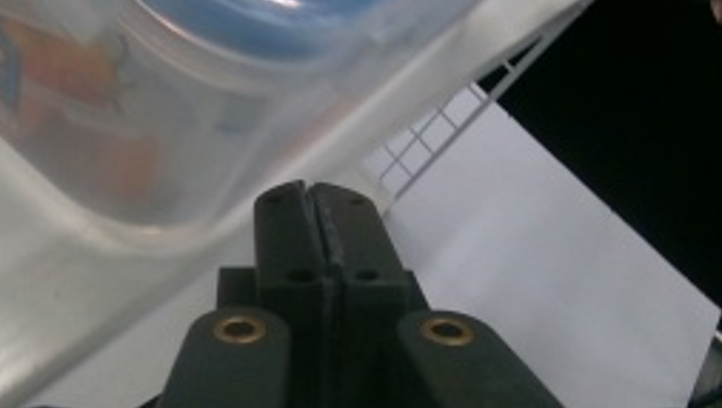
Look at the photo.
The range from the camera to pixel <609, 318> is 51.6 cm.
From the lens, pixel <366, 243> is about 9.8 cm away.
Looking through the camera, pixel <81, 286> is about 30.0 cm away.
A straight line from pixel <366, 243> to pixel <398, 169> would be 39.1 cm long.
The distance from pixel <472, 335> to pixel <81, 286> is 27.3 cm.
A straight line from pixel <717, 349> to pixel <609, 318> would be 152.9 cm long.
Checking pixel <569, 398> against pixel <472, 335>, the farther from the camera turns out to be pixel <569, 398>.
